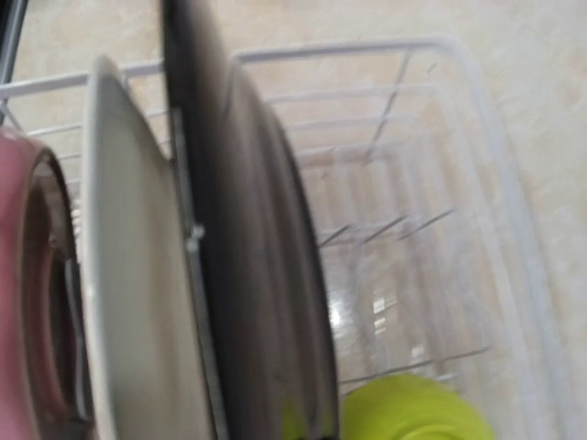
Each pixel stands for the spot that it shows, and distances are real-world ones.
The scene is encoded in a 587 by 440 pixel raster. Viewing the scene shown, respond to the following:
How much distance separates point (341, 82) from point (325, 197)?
0.345ft

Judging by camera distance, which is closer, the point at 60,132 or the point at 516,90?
the point at 60,132

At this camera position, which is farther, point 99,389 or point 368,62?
point 368,62

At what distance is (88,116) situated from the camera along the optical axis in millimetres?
110

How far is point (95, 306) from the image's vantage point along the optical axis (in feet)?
0.29

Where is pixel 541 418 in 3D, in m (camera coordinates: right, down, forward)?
(0.183, 0.144, 0.299)

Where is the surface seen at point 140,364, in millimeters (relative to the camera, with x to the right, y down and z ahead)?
(-34, 33, 103)

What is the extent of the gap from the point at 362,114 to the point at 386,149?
0.04m

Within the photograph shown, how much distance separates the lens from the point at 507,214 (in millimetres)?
350

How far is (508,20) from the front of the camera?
422mm

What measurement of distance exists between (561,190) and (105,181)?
1.229ft

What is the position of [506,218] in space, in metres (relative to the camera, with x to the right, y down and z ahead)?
(0.172, -0.001, 0.349)

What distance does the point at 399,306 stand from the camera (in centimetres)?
32.0

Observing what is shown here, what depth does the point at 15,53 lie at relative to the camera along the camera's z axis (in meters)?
0.37

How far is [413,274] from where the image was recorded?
12.93 inches

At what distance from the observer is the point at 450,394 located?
0.812ft

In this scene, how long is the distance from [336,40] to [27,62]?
0.898ft

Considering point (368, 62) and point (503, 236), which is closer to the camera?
point (503, 236)

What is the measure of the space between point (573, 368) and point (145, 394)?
0.33 meters

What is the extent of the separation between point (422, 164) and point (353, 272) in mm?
106

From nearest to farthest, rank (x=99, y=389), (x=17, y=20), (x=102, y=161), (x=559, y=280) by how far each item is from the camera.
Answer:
1. (x=99, y=389)
2. (x=102, y=161)
3. (x=559, y=280)
4. (x=17, y=20)

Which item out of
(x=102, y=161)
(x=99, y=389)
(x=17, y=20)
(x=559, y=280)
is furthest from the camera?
(x=17, y=20)

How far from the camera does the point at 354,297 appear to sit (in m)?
0.32
